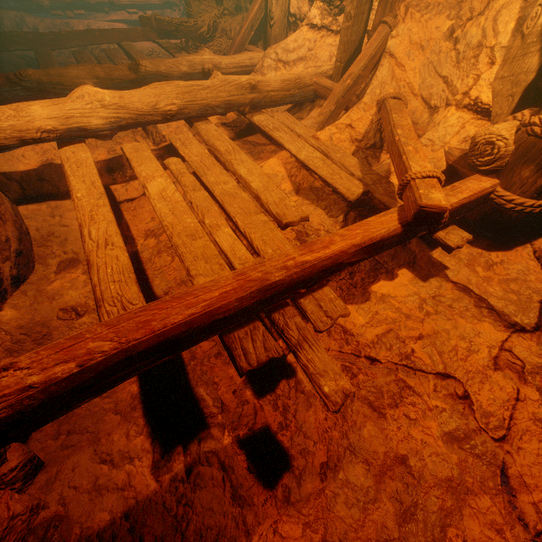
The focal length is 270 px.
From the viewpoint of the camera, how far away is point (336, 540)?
4.26ft

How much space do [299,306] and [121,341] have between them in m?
0.95

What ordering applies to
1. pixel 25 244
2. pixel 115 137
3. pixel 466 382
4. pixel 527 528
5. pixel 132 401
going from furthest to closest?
pixel 115 137
pixel 25 244
pixel 132 401
pixel 466 382
pixel 527 528

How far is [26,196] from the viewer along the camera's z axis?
293 cm

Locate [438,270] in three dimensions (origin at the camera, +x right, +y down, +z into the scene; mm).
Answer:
(1460, -4, 2365)

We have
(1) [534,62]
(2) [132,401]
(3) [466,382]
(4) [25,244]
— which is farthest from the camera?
(4) [25,244]

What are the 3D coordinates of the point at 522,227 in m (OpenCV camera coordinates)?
(2.25, -0.39, 2.44)

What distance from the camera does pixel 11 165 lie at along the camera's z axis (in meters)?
3.02

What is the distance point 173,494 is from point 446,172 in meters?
3.24

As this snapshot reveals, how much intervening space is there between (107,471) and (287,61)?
16.6 feet

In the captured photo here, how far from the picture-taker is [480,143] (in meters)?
2.06

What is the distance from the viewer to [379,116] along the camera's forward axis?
2.91 metres

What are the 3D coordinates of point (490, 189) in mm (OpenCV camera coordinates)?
(1665, -615, 2060)

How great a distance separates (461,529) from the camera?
1298 millimetres

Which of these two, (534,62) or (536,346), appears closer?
(536,346)

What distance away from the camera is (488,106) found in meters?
2.35

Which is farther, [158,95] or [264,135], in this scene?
[264,135]

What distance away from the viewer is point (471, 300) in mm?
2111

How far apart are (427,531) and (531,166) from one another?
232 centimetres

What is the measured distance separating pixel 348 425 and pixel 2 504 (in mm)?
1833

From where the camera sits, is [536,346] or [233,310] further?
[536,346]

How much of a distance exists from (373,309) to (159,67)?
3.96 m

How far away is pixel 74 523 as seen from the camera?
1.36m
